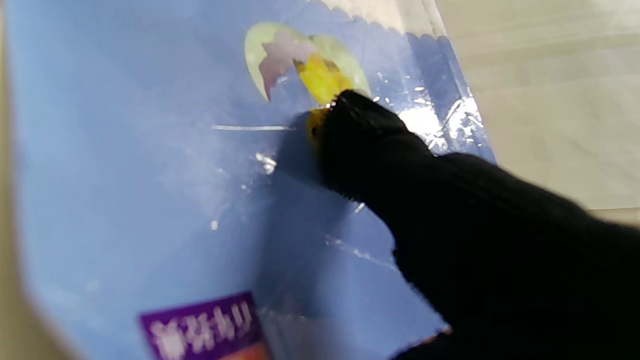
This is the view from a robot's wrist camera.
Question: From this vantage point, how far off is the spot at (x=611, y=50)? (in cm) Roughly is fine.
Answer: 42

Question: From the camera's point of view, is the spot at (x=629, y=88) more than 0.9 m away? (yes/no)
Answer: no

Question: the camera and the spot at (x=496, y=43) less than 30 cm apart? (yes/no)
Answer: no

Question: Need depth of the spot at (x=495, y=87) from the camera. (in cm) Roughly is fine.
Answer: 44

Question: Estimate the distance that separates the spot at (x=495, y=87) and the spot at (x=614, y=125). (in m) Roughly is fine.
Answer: 0.15

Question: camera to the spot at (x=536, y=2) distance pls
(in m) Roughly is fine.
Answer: 0.45

